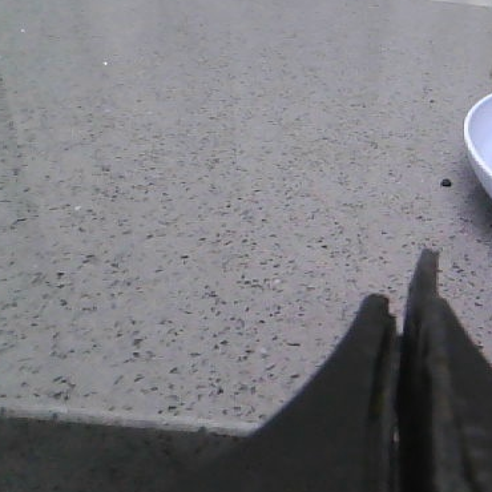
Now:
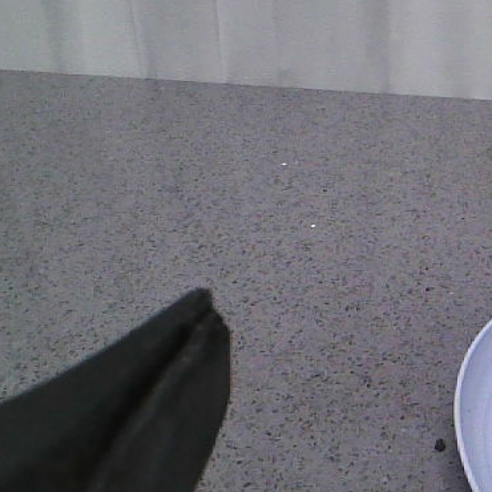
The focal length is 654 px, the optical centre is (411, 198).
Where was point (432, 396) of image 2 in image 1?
[438, 158]
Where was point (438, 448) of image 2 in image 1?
[444, 184]
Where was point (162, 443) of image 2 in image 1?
on the gripper
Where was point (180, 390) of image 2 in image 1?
on the gripper
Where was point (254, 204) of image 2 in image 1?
[260, 44]
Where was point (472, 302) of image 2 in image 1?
hidden
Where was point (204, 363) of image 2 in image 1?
on the gripper
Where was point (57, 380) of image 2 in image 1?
on the gripper
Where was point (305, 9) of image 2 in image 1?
out of view
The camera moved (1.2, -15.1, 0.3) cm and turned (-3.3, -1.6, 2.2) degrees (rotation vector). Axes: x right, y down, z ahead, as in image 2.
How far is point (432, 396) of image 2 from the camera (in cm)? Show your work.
Match in image 1: (438, 158)
Lens distortion: small
Corrected for the turn = (438, 158) rotated by (3.3, 1.6, -2.2) degrees = (454, 119)
Parallax in y = 119 - 396 = -277 px
Pixels from centre = 119 - 198 = -79 px
Depth = (focal length × move down - pixels from centre × move ahead) / parallax = (654 × (-15.1) - (-79) × 0.3) / (-277) = (-9875.4 - (-23.7)) / (-277) = -9851.7 / (-277) = 35.6 cm
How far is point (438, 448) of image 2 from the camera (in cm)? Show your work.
Match in image 1: (444, 184)
Lens distortion: small
Corrected for the turn = (444, 184) rotated by (3.3, 1.6, -2.2) degrees = (461, 145)
Parallax in y = 145 - 448 = -303 px
Pixels from centre = 145 - 198 = -53 px
Depth = (focal length × move down - pixels from centre × move ahead) / parallax = (654 × (-15.1) - (-53) × 0.3) / (-303) = (-9875.4 - (-15.9)) / (-303) = -9859.5 / (-303) = 32.5 cm
